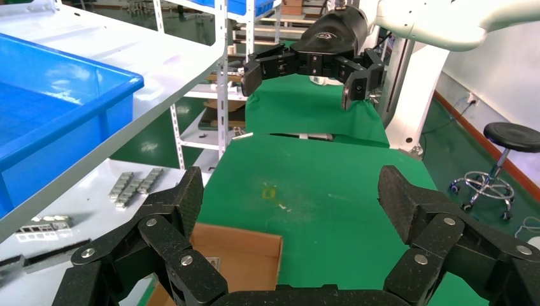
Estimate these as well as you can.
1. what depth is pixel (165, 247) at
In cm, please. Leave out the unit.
9.3
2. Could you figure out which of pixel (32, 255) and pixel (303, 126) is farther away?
pixel (303, 126)
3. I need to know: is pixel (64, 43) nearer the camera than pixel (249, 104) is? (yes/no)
Yes.
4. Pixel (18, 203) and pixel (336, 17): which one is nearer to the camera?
pixel (18, 203)
